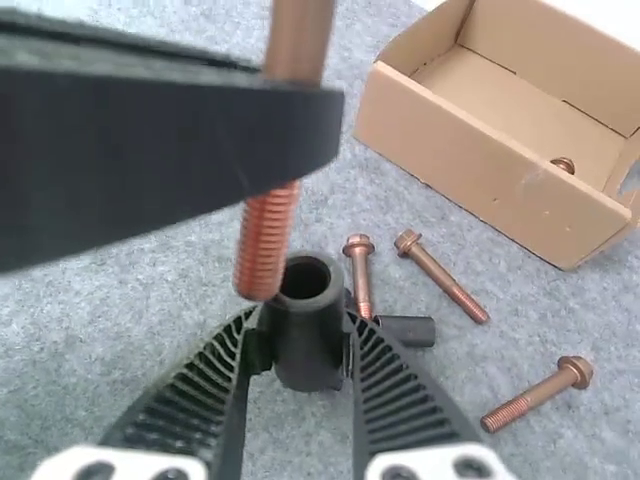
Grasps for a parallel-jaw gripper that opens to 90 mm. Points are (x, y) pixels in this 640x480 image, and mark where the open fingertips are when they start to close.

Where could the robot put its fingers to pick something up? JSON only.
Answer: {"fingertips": [[423, 292], [454, 267]]}

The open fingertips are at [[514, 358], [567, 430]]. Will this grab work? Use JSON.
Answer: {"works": true}

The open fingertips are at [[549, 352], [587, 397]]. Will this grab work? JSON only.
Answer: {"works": true}

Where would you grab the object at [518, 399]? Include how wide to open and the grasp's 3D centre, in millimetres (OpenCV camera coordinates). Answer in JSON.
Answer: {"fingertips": [[513, 370], [553, 423]], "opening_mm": 34, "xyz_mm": [119, 91, 264]}

